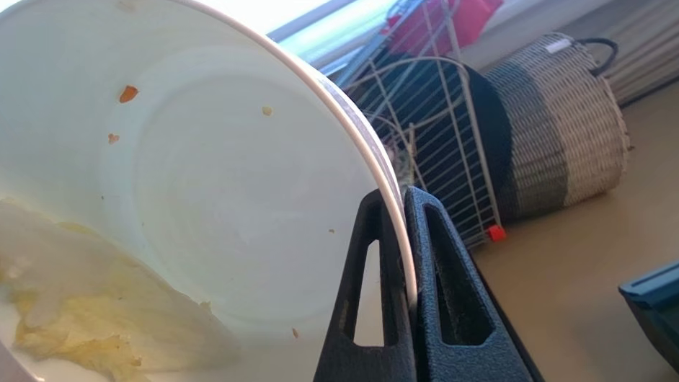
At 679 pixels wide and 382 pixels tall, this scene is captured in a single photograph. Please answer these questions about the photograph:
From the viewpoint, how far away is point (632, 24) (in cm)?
130.7

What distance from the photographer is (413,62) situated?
951 millimetres

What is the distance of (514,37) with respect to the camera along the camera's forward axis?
1264 mm

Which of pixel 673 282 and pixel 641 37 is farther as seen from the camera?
pixel 641 37

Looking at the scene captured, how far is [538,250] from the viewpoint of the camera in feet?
3.491

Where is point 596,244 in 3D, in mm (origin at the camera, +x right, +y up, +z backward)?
(564, -118, -988)

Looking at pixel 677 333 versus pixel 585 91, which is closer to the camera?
pixel 677 333

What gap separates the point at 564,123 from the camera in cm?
100.8

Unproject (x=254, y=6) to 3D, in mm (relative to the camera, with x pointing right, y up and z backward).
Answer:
(-272, 592, -1552)

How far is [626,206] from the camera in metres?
1.039

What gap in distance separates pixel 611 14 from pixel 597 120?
0.521 meters

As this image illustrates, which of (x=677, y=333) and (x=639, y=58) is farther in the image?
(x=639, y=58)

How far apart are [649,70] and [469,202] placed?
0.791m

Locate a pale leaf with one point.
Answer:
(81, 303)

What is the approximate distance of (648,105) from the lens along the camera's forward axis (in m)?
1.315

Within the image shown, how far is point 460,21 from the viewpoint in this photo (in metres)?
0.936

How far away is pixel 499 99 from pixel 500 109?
0.78 inches

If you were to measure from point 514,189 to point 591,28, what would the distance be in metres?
0.632
